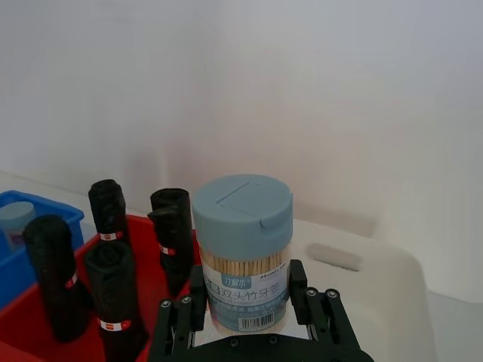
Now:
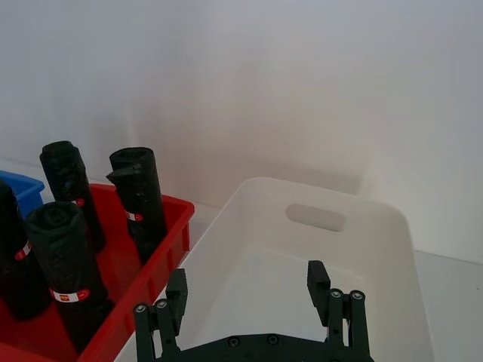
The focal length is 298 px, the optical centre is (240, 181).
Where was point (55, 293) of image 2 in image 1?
[102, 322]
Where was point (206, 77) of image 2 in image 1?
[236, 122]
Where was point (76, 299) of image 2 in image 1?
[119, 328]
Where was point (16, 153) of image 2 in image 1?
[56, 180]
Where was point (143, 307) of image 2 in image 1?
on the gripper
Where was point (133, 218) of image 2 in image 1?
[167, 252]
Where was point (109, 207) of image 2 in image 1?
[141, 237]
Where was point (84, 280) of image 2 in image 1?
[128, 312]
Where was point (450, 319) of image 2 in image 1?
out of view
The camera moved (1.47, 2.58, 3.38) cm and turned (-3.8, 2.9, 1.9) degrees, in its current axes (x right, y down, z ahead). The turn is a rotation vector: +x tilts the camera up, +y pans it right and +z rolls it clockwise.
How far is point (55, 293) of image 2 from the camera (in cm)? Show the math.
Match in image 1: (102, 322)
Lens distortion: small
Without the rotation = (102, 322) rotated by (3.8, -2.9, -1.9) degrees = (92, 306)
Parallax in x = 92 - 55 = 37 px
Pixels from centre = 92 - 240 = -148 px
Depth = (focal length * move right - pixels from centre * move ahead) / parallax = (298 * 1.47 - (-148) * 3.38) / 37 = (438.06 - (-500.24)) / 37 = 938.3 / 37 = 25.4 cm
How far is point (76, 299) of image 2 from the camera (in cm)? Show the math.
Match in image 1: (119, 328)
Lens distortion: small
Without the rotation = (119, 328) rotated by (3.8, -2.9, -1.9) degrees = (110, 311)
Parallax in x = 110 - 76 = 34 px
Pixels from centre = 110 - 240 = -130 px
Depth = (focal length * move right - pixels from centre * move ahead) / parallax = (298 * 1.47 - (-130) * 3.38) / 34 = (438.06 - (-439.4)) / 34 = 877.46 / 34 = 25.8 cm
